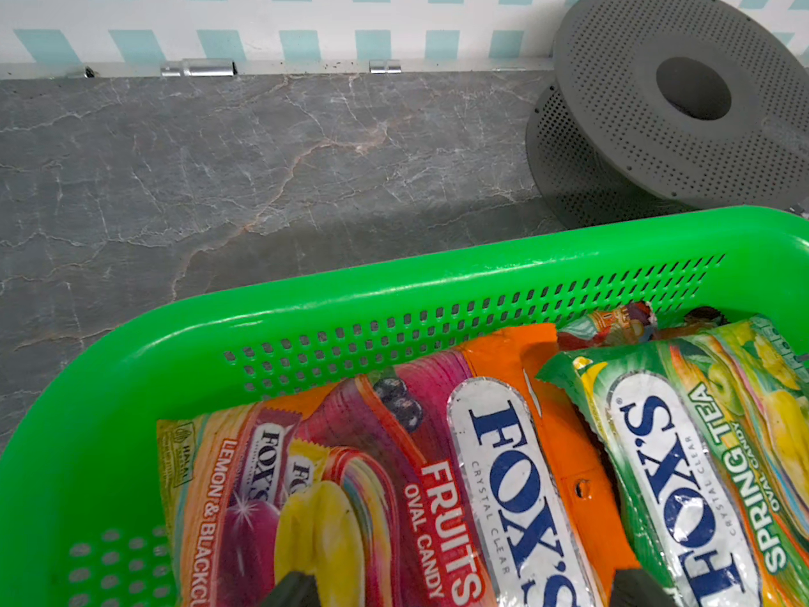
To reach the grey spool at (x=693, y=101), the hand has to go right.
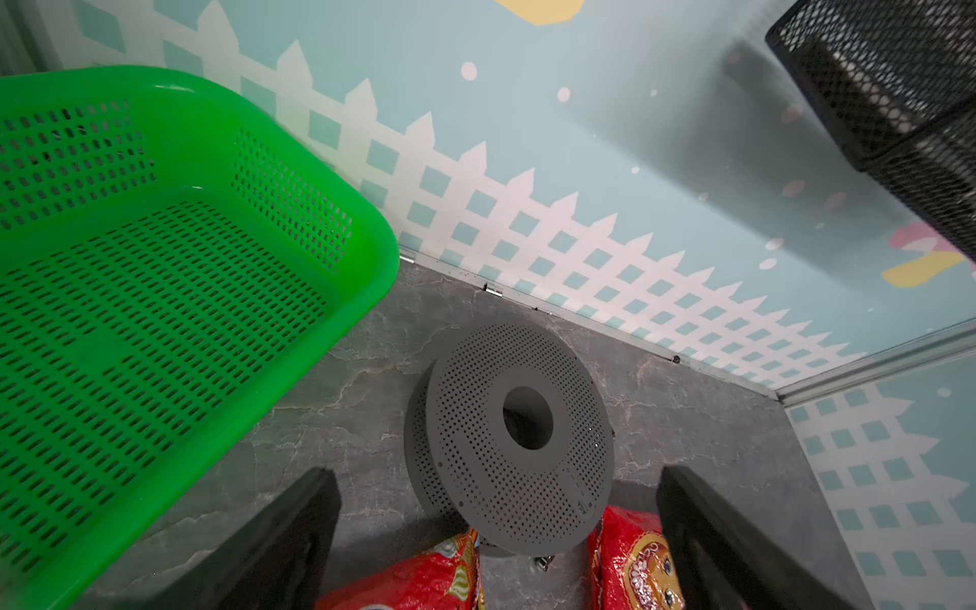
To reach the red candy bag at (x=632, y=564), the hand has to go right.
